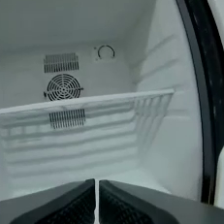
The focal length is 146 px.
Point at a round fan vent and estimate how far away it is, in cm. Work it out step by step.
Location: (61, 87)
Edges: (46, 87), (81, 87)
Size in the image = 81 - 46 = 35 px
Actual size ~ 8.8 cm
Depth = focal length * actual size / size in the image = 146 * 8.8 / 35 = 36.7 cm
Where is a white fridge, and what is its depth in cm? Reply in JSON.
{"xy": [66, 42], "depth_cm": 37.7}
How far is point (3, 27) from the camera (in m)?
0.273
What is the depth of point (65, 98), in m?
0.370
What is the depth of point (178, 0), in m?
0.193
